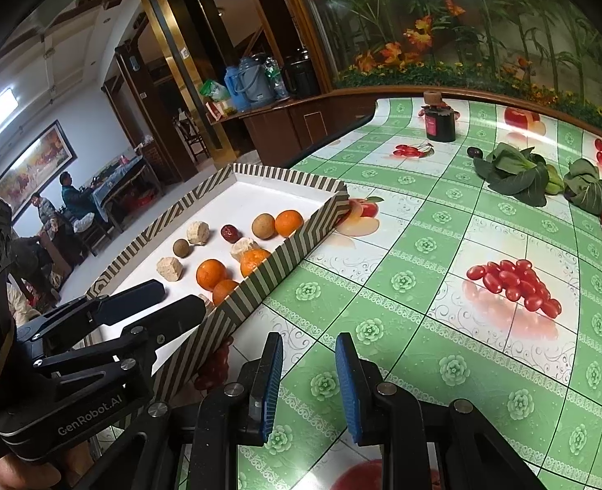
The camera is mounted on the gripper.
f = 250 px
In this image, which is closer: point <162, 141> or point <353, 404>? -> Point <353, 404>.
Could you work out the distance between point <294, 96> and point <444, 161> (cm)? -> Approximately 128.4 cm.
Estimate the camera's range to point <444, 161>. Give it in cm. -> Approximately 32.5 cm.
